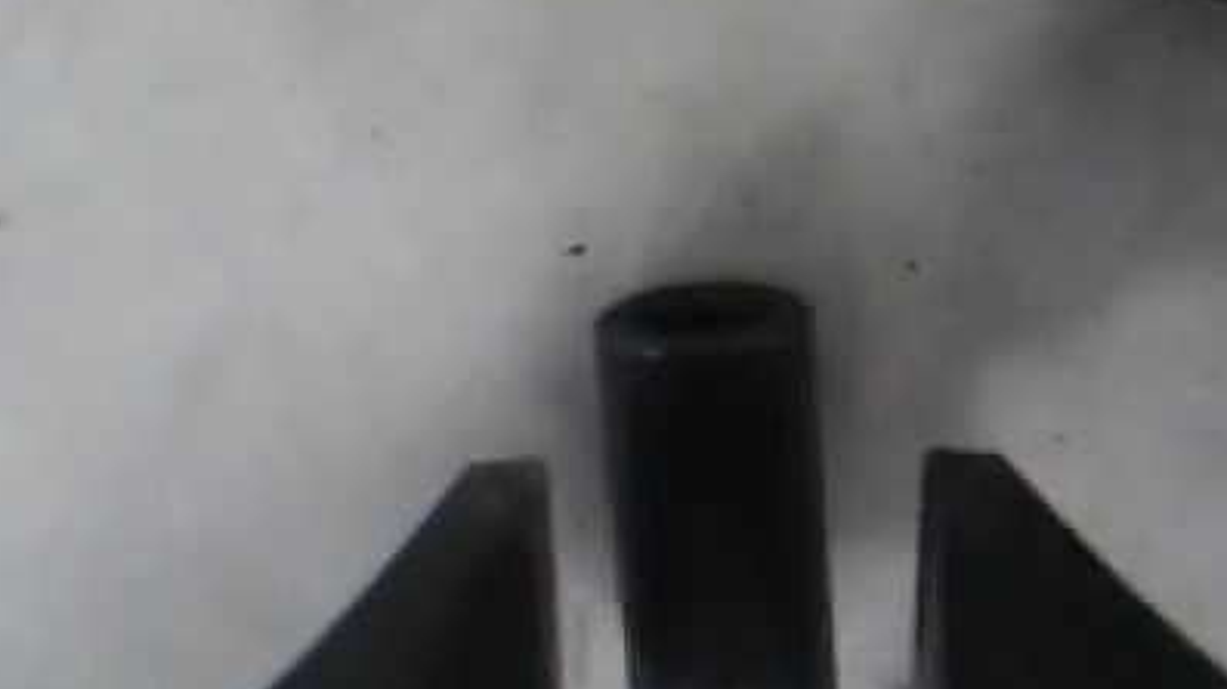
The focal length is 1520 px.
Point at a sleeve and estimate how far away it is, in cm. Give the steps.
Location: (718, 520)
Endpoints: (613, 525), (823, 510)
Apparent size = sqrt((823 - 613)^2 + (525 - 510)^2) = 211 px
True size ≈ 1.8 cm
Distance = focal length * true size / apparent size = 1520 * 1.8 / 211 = 13.0 cm
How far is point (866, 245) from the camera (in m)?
0.136
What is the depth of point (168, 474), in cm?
13.2
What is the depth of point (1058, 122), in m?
0.136
